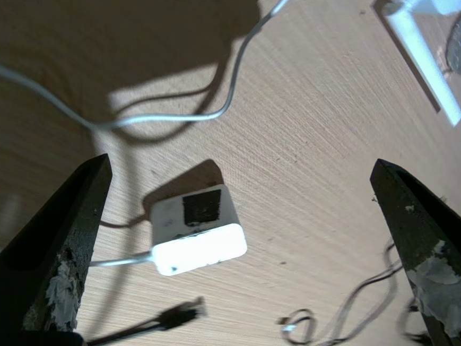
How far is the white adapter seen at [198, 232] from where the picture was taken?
About 20.8 cm.

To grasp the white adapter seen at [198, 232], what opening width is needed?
Close to 5.3 cm.

